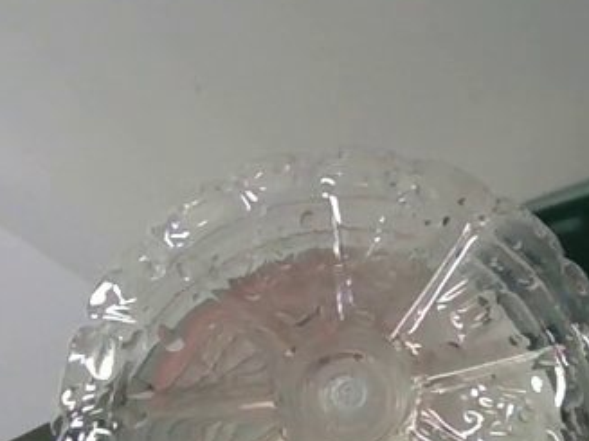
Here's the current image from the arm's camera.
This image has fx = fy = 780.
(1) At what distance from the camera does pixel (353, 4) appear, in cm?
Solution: 43.2 cm
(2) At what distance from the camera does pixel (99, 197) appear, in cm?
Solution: 81.6 cm
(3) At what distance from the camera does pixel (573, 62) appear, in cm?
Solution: 38.7 cm
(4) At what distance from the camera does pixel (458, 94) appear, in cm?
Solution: 44.6 cm
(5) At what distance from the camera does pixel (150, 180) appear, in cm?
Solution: 73.1 cm
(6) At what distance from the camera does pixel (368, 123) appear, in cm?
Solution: 50.6 cm
